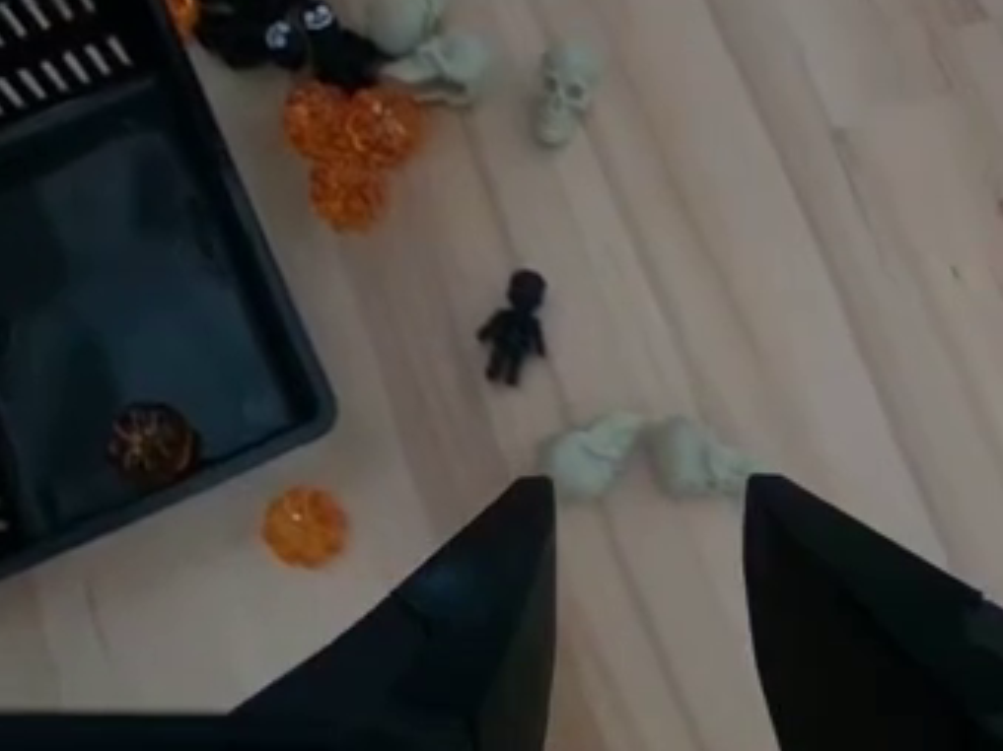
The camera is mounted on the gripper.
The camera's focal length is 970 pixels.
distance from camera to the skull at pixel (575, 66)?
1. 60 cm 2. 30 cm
2
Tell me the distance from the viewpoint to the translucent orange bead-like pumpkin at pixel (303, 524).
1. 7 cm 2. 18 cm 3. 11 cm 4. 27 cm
4
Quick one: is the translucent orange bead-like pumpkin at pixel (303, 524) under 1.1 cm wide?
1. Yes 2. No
2
